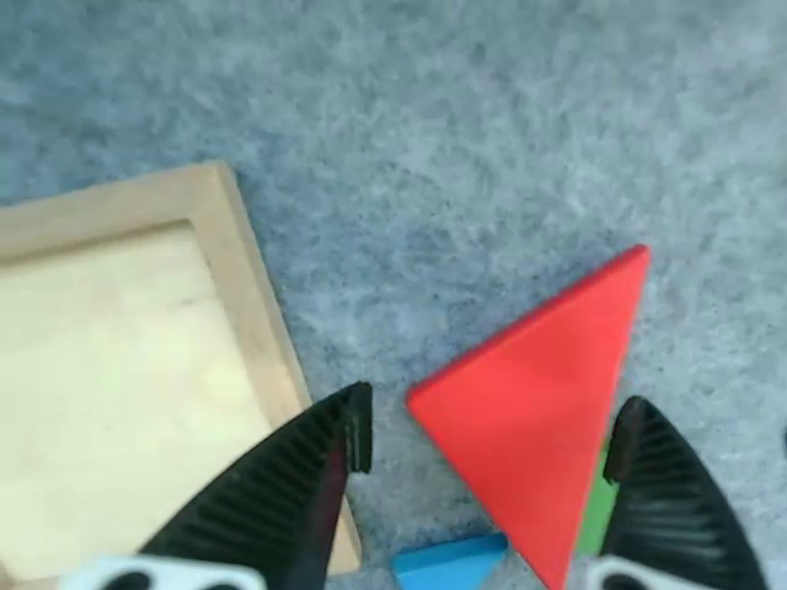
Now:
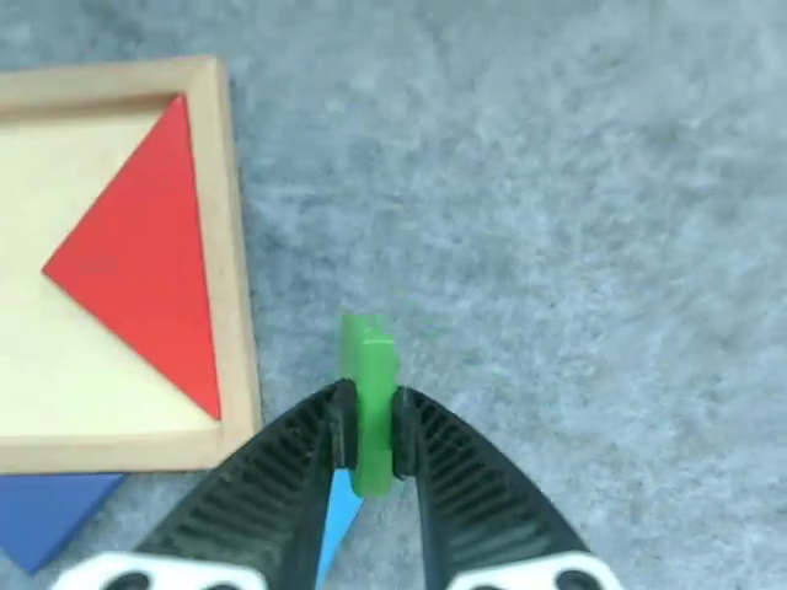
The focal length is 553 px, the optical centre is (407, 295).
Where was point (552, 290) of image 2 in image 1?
[668, 356]
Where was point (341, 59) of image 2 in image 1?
[380, 128]
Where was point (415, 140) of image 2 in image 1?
[491, 216]
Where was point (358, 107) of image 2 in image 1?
[412, 186]
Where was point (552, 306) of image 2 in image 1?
[667, 372]
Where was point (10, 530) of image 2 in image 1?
out of view
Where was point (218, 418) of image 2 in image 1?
hidden
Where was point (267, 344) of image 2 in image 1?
hidden
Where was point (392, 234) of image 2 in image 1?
[474, 323]
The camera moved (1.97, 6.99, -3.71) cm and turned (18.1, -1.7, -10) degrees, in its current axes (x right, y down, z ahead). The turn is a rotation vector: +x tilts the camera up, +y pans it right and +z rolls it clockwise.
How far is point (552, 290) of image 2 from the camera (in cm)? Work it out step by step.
In image 1: (668, 356)
Lens distortion: small
Corrected for the turn = (668, 356) rotated by (-18.1, 1.7, 10) degrees = (685, 602)
Disparity in y = 602 - 290 = 312 px
Pixels from centre = 602 - 295 = 307 px
Depth = (focal length · move down - pixels from centre · move ahead) / disparity = (553 · 6.99 - 307 · (-3.71)) / 312 = (3865.47 - (-1138.97)) / 312 = 5004.44 / 312 = 16.0 cm
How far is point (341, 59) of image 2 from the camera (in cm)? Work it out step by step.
In image 1: (380, 128)
Lens distortion: small
Corrected for the turn = (380, 128) rotated by (-18.1, 1.7, 10) degrees = (411, 306)
Disparity in y = 306 - 59 = 247 px
Pixels from centre = 306 - 295 = 11 px
Depth = (focal length · move down - pixels from centre · move ahead) / disparity = (553 · 6.99 - 11 · (-3.71)) / 247 = (3865.47 - (-40.81)) / 247 = 3906.28 / 247 = 15.8 cm
